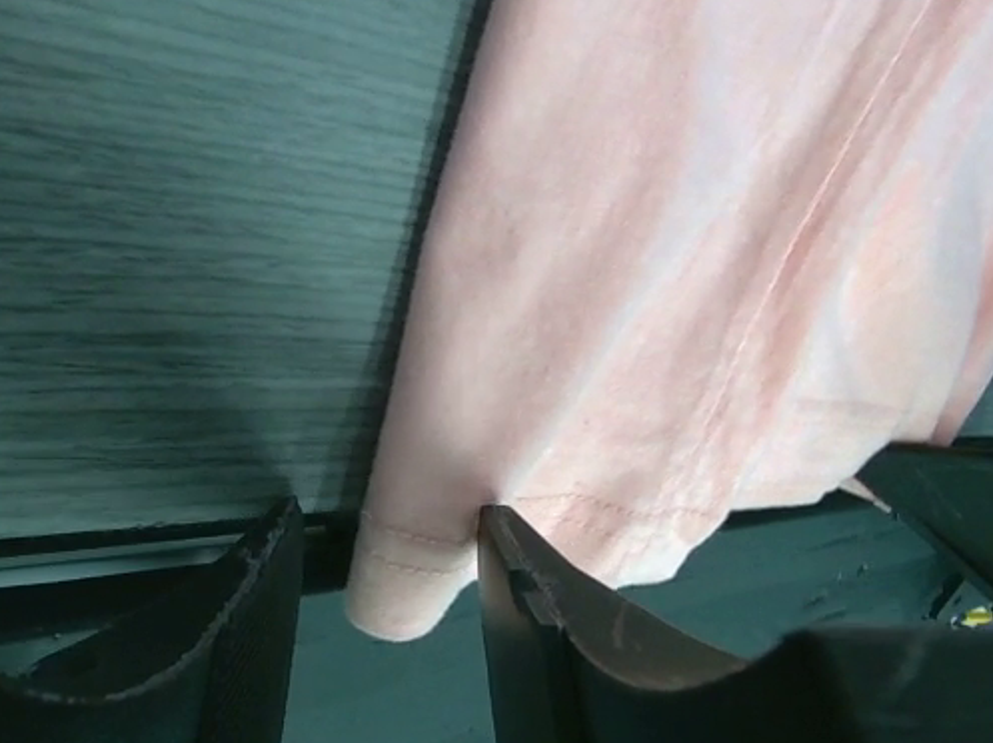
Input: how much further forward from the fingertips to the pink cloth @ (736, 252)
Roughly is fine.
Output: 5 cm.
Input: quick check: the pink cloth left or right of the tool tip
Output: Right.
